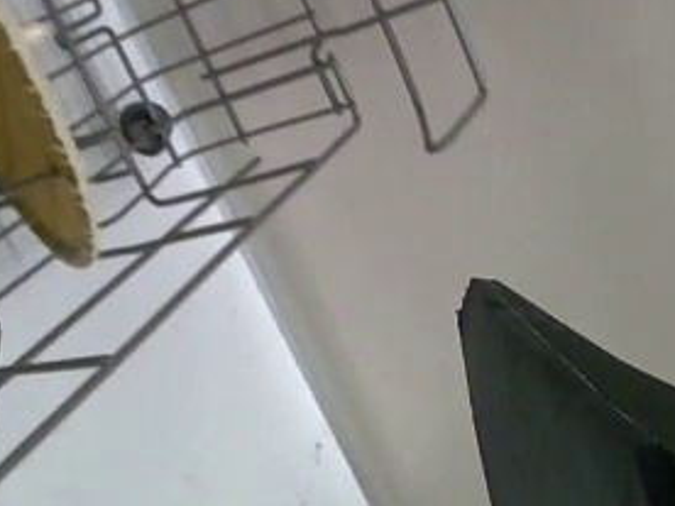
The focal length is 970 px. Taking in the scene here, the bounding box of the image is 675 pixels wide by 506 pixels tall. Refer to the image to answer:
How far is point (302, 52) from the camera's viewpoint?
21.28 inches

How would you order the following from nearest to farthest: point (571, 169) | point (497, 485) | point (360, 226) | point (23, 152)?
point (497, 485) < point (23, 152) < point (571, 169) < point (360, 226)

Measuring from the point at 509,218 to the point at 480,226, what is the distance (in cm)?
2.0

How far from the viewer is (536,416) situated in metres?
0.112

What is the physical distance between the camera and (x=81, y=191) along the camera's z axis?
341 millimetres

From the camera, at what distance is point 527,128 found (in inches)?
22.27

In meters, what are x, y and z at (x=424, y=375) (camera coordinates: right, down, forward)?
(0.060, 0.086, 0.701)

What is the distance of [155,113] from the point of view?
57.5 cm

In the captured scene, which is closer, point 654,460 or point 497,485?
point 654,460

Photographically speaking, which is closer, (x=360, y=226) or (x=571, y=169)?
(x=571, y=169)

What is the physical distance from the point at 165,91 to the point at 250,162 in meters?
0.076

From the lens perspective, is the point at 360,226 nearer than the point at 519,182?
No

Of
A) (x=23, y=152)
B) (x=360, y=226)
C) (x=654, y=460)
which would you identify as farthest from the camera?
(x=360, y=226)

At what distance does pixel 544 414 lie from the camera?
4.33 inches

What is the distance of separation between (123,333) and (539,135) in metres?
0.272

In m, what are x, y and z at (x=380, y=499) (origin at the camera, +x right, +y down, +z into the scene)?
(0.032, 0.192, 0.775)

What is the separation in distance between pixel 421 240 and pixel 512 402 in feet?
1.701

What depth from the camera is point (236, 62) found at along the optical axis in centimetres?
56.7

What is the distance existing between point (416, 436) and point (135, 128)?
32.2cm

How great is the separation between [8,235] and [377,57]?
0.240 m

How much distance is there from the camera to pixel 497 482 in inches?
5.25

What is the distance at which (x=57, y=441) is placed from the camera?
531 millimetres

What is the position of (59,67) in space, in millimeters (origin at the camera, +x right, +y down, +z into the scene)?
(-160, -107, 542)
